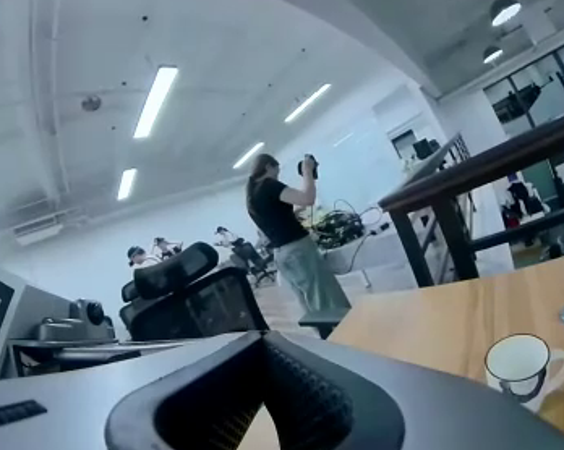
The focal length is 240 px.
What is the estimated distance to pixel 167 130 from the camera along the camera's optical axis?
408.8 centimetres

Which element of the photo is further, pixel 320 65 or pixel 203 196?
pixel 203 196

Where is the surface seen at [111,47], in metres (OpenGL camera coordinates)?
(-1.924, 1.986, -1.994)

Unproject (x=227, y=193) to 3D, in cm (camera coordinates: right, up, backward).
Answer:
(-132.7, 76.8, -583.3)

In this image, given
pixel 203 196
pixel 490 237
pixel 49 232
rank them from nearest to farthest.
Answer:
pixel 490 237
pixel 49 232
pixel 203 196

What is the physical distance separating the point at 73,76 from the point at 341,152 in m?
4.778

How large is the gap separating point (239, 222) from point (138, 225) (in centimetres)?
223.0

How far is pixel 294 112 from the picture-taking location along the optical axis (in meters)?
4.587

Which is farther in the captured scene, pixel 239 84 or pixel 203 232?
pixel 203 232

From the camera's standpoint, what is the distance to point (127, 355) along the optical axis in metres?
0.105

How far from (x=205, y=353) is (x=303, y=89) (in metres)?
5.605

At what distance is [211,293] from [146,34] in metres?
2.983

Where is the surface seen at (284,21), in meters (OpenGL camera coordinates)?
(0.060, 2.958, -2.902)

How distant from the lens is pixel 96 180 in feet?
13.841

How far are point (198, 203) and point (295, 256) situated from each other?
4.516m

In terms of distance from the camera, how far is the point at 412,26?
3.013 m

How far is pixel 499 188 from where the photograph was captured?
12.869ft

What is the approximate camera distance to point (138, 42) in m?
2.153

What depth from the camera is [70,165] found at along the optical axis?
337.4 cm

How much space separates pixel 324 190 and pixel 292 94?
2.236 meters

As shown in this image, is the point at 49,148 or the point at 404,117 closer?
the point at 49,148

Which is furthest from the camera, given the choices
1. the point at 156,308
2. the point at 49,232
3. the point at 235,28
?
the point at 49,232

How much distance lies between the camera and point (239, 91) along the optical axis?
4.079 metres
